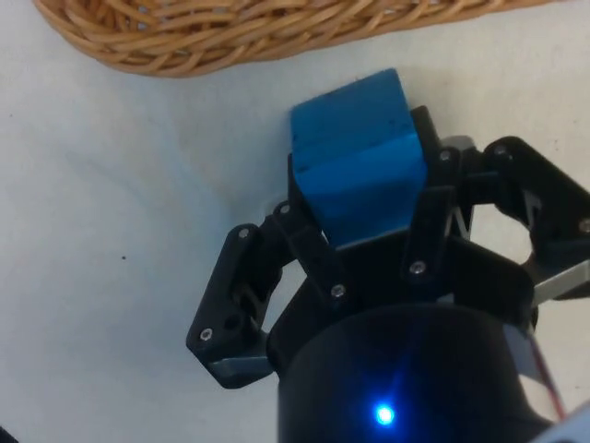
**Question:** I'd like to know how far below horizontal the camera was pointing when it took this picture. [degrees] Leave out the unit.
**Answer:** 48

